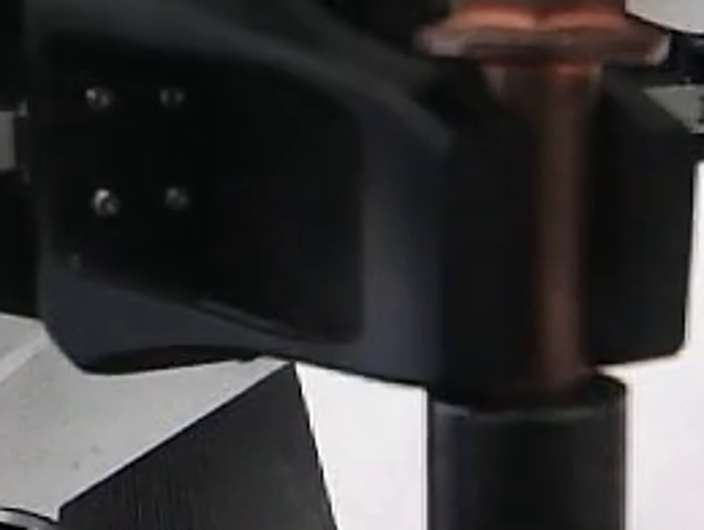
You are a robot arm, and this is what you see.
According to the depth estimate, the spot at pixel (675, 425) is 21.3 in from the camera.
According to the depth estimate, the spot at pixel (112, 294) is 5.6 in from the camera.
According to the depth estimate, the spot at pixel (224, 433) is 28.8 in from the camera.
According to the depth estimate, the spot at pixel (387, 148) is 4.2 in from the camera.
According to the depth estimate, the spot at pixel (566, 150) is 4.0 in from the camera.
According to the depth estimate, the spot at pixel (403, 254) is 4.2 in from the camera.
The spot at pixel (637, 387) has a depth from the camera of 22.5 in.
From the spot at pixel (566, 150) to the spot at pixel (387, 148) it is 0.6 in.
